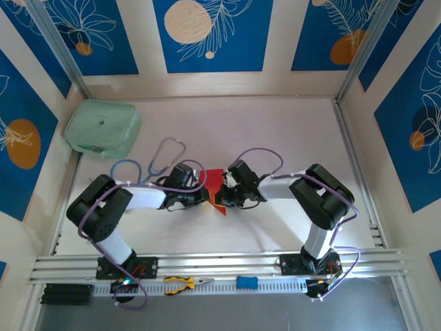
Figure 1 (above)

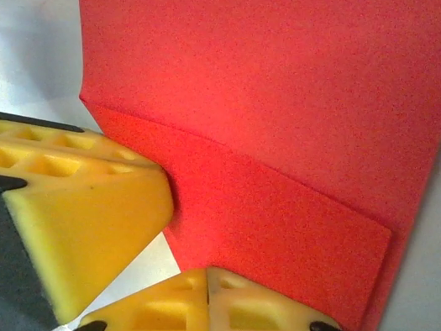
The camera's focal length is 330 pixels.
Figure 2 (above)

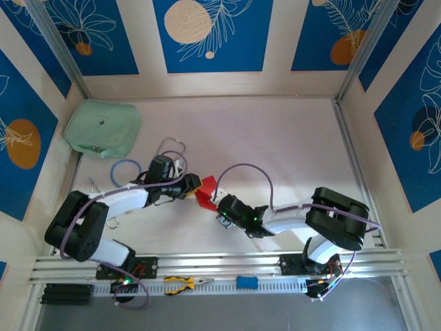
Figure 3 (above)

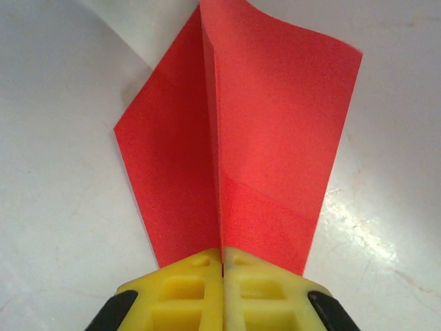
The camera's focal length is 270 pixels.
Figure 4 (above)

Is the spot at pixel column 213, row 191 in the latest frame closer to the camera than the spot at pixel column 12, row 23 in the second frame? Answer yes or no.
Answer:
yes
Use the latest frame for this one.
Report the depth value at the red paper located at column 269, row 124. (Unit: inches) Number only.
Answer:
5.1
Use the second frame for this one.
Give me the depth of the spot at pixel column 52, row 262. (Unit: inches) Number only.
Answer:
2.7
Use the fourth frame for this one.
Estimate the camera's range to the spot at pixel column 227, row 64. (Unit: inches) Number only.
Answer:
5.5
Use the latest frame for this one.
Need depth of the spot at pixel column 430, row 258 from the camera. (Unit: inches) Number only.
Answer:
4.7
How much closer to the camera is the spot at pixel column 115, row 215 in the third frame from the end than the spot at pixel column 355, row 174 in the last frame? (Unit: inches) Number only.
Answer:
2.0
